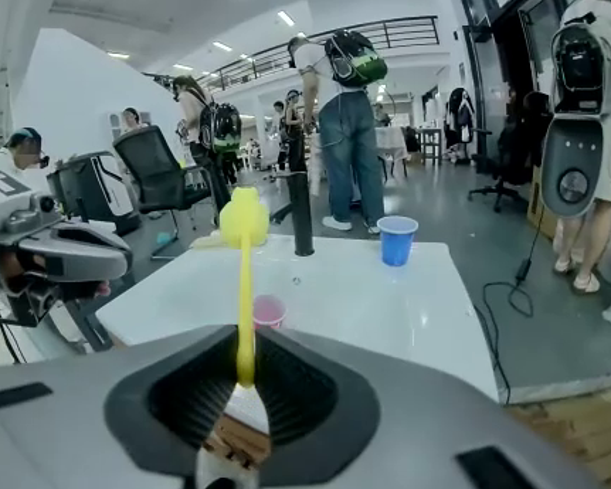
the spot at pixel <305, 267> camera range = 0.45 m
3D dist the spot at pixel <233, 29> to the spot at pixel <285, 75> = 1.98 m
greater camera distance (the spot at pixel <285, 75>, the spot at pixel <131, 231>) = The spot at pixel <285, 75>
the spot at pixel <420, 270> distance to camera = 0.40 m
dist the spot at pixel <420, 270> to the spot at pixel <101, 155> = 2.99 m
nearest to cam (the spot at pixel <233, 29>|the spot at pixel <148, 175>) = The spot at pixel <148, 175>
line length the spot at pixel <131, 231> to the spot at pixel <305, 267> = 2.72 m
